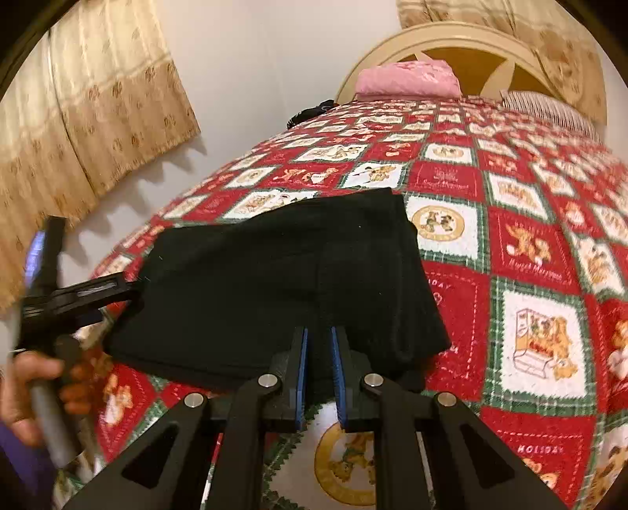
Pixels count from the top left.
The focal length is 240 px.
distance camera the black pants at (283, 283)
A rough figure will do.
Answer:
15 centimetres
distance camera the spot at pixel (470, 141)
A rough figure will do.
Answer:
34 centimetres
distance camera the pink pillow at (408, 81)
A rough figure will do.
Answer:
87 centimetres
distance camera the spot at pixel (478, 172)
A rough figure will do.
Answer:
24 centimetres
distance camera the spot at pixel (145, 282)
A rough figure will do.
Answer:
20 centimetres
